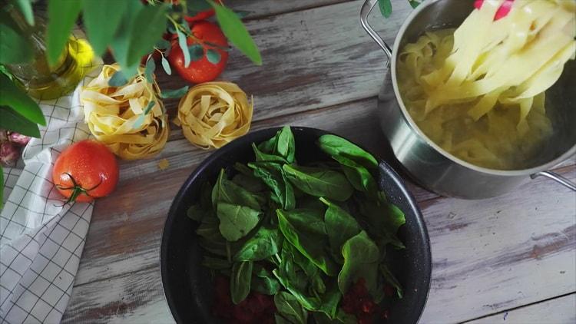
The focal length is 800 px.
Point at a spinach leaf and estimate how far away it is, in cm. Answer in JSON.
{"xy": [319, 182], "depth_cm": 77.6}
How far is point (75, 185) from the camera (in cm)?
77.8
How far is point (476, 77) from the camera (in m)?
0.743
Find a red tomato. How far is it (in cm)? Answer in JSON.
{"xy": [85, 171], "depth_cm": 78.0}
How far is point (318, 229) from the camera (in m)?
0.766
